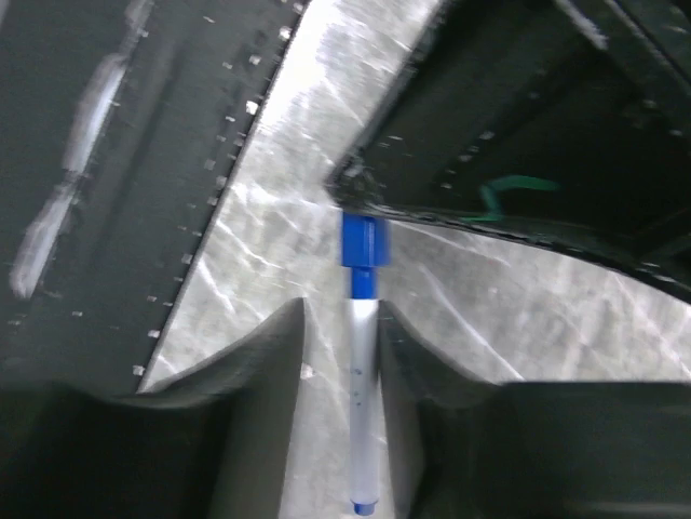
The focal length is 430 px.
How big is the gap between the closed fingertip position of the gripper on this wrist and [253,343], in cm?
5.1

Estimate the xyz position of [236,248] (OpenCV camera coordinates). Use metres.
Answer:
(-0.058, -0.005, 0.211)

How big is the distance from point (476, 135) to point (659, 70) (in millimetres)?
35

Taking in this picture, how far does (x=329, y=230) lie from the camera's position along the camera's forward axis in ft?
0.705

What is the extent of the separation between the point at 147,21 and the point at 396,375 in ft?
0.656

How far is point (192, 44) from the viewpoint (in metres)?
0.197

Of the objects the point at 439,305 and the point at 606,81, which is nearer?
the point at 606,81

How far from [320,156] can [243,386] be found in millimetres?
154

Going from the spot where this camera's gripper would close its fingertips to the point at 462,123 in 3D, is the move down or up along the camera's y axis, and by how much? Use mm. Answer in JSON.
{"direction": "up", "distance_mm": 48}

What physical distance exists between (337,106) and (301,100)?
0.018m

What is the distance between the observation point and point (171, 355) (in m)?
0.214

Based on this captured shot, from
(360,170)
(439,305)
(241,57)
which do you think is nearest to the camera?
(360,170)

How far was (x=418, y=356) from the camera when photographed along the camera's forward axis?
0.305ft

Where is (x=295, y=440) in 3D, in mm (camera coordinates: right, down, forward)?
(-31, 97, 225)

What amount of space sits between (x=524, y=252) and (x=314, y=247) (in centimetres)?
11.1

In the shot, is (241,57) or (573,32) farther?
(241,57)

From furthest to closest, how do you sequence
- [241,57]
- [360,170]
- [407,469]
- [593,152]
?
[241,57]
[360,170]
[593,152]
[407,469]

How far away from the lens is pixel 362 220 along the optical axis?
0.429 feet

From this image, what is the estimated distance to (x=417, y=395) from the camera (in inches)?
2.75

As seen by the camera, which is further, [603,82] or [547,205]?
[547,205]

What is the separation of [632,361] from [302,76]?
0.237 meters

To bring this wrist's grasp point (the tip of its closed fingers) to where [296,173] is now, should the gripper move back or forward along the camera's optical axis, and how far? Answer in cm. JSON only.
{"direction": "forward", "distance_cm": 6.1}

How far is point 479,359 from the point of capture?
9.04 inches

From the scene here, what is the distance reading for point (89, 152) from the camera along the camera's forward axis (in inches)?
7.74

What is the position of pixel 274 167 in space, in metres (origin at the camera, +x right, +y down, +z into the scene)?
(-0.039, -0.044, 0.209)

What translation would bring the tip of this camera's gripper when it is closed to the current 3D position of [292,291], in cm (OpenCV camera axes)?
(-2.6, -0.1, 6.7)

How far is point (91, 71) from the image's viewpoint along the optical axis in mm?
193
